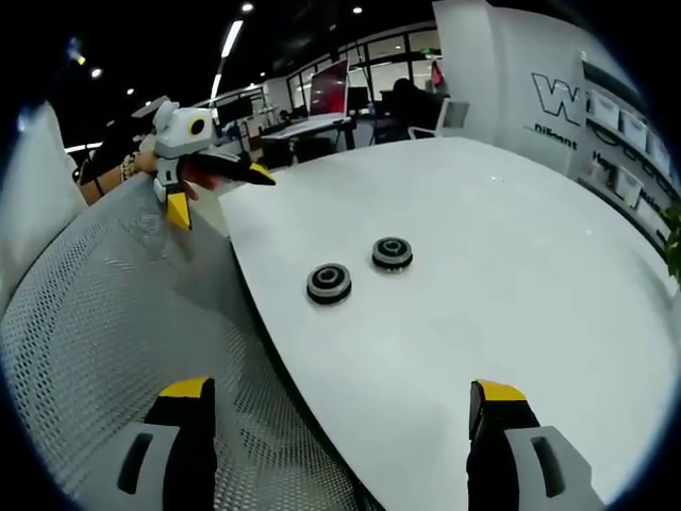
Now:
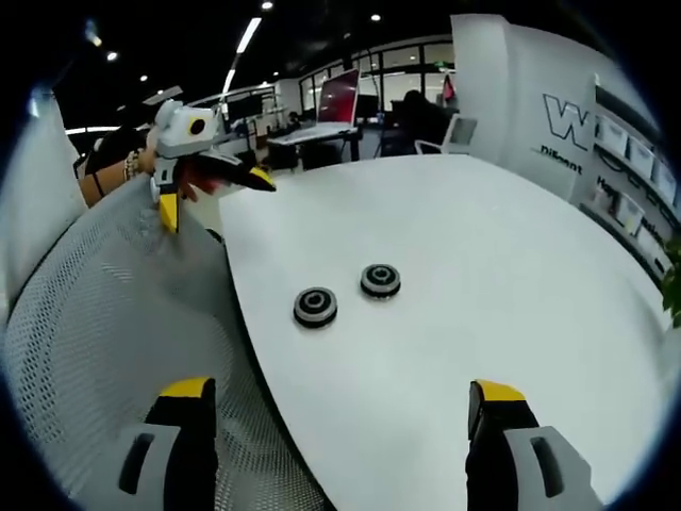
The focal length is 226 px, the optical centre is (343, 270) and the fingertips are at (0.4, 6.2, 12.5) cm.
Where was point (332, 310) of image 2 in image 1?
[346, 285]
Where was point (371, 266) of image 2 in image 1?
[382, 240]
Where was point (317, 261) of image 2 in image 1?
[323, 244]
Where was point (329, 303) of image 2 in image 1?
[342, 278]
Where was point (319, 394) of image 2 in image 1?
[340, 373]
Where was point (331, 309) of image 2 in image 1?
[345, 283]
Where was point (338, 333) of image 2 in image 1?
[353, 308]
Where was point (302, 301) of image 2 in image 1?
[315, 278]
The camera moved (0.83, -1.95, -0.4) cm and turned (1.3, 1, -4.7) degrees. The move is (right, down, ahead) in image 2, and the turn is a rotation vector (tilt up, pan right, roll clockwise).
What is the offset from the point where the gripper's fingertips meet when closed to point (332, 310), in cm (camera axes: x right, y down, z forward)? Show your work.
Same point in image 1: (346, 285)
Lens distortion: small
With the camera's turn undone = (346, 285) rotated by (-1.3, -1, 4.7) degrees = (341, 290)
Shift in y = 290 - 310 = -20 px
Pixels from centre = 290 - 270 = 20 px
Depth = (focal length * move down - pixels from centre * move ahead) / shift = (226 * (-1.95) - 20 * (-0.4)) / (-20) = (-440.7 - (-8)) / (-20) = -432.7 / (-20) = 21.6 cm
Right of the camera = (x - centre x) * depth / focal length = (332 - 343) * 21.6 / 226 = -1.1 cm
Down from the camera = (y - centre y) * depth / focal length = (310 - 270) * 21.6 / 226 = 3.8 cm
From the fingertips = (right, down, depth) - fingertips = (-1.1, 3.8, 21.6) - (0.4, 6.2, 12.5) = (-1.5, -2.4, 9.1) cm
Between the fingers? no
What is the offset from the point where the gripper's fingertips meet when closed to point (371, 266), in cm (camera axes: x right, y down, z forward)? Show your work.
Same point in image 1: (382, 240)
Lens distortion: small
With the camera's turn undone = (382, 240) rotated by (-1.3, -1, 4.7) degrees = (380, 248)
Shift in y = 248 - 266 = -18 px
Pixels from centre = 248 - 270 = -22 px
Depth = (focal length * move down - pixels from centre * move ahead) / shift = (226 * (-1.95) - (-22) * (-0.4)) / (-18) = (-440.7 - 8.8) / (-18) = -449.5 / (-18) = 25.0 cm
Right of the camera = (x - centre x) * depth / focal length = (371 - 343) * 25.0 / 226 = 3.1 cm
Down from the camera = (y - centre y) * depth / focal length = (266 - 270) * 25.0 / 226 = -0.4 cm
From the fingertips = (right, down, depth) - fingertips = (3.1, -0.4, 25.0) - (0.4, 6.2, 12.5) = (2.7, -6.6, 12.5) cm
Between the fingers? no
